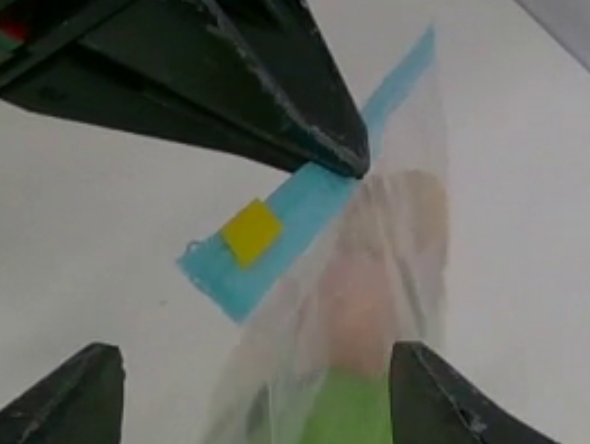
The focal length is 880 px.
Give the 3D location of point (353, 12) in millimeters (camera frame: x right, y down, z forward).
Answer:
(43, -157, 666)

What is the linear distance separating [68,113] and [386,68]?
48.4 centimetres

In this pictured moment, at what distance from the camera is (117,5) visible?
0.143m

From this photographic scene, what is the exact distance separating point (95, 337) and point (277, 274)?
0.283 m

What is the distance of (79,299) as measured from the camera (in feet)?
1.461

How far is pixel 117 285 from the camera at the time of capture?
45.7 centimetres

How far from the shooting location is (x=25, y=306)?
17.06 inches

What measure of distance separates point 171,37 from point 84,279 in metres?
0.320

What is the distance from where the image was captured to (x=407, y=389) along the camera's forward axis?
131 millimetres

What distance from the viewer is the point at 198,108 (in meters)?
0.177

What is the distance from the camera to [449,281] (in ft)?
1.741

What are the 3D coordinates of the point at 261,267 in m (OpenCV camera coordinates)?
(-0.007, 0.009, 0.169)

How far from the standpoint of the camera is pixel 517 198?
59.4 cm

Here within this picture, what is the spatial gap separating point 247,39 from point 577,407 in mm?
393

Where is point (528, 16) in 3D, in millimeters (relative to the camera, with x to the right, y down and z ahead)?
(192, -169, 733)

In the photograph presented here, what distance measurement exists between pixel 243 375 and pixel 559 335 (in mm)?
207

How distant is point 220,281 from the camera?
0.161 meters
